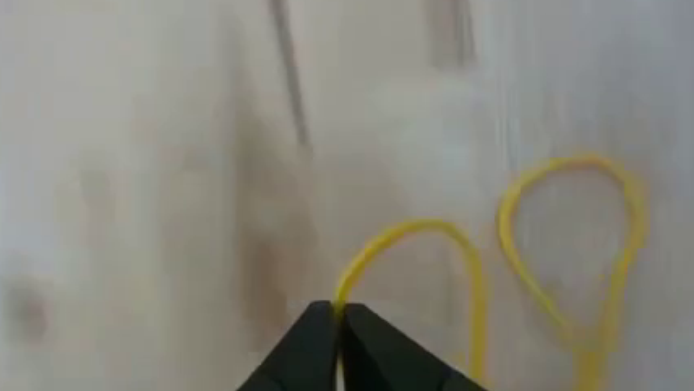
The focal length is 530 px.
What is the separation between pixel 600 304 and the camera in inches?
5.26

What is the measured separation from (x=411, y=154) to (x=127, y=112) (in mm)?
72

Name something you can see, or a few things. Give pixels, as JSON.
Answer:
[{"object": "yellow rubber band", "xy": [531, 287]}]

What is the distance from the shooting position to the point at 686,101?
5.24 inches

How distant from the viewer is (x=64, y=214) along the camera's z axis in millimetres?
129

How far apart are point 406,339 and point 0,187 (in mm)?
112

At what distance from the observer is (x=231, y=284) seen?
13.1 centimetres

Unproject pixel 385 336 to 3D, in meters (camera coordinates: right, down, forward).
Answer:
(0.006, 0.024, 0.087)

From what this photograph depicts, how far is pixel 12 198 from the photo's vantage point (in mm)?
129

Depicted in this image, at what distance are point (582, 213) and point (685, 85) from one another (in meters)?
0.037

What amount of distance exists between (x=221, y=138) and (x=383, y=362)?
0.076 m

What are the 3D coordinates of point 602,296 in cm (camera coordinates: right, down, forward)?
(6.2, 2.5, 13.4)

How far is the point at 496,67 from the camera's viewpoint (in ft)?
0.431

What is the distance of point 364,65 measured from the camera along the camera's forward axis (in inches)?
5.14

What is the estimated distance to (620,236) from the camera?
0.133 m
